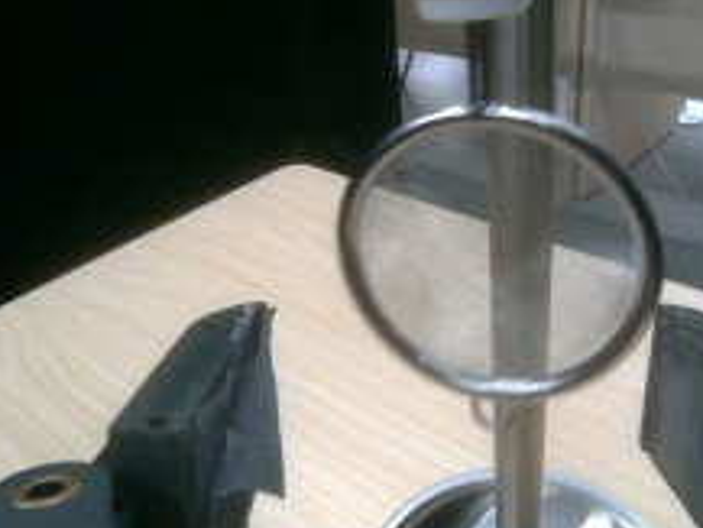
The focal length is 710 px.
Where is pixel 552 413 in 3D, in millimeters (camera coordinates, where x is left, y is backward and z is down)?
(-118, -402, 87)

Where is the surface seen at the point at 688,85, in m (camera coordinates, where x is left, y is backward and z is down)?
(-0.807, -1.660, -0.426)

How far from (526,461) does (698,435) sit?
0.572 feet

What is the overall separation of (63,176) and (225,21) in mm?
411

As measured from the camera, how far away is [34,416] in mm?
467

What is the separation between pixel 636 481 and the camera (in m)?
0.352

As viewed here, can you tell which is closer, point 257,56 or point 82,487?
point 82,487

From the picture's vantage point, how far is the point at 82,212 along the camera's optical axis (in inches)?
48.21

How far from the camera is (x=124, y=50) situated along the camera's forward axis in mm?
1202

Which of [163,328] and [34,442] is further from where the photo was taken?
[163,328]

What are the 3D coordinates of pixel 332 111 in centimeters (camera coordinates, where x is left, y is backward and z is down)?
(4.0, -157.0, -33.2)

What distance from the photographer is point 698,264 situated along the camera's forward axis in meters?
1.741

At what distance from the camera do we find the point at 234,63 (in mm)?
1370

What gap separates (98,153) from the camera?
3.988 feet

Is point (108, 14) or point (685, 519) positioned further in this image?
point (108, 14)

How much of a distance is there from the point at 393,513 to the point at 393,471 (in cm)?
2.9

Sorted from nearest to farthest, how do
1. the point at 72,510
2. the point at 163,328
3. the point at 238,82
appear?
the point at 72,510 → the point at 163,328 → the point at 238,82

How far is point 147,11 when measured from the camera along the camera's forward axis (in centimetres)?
121.2

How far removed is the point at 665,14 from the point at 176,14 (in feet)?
3.585

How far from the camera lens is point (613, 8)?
1678mm

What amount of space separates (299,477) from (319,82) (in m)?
1.249

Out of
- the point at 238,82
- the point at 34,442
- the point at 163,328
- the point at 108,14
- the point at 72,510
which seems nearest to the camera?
the point at 72,510

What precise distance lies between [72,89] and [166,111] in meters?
0.174
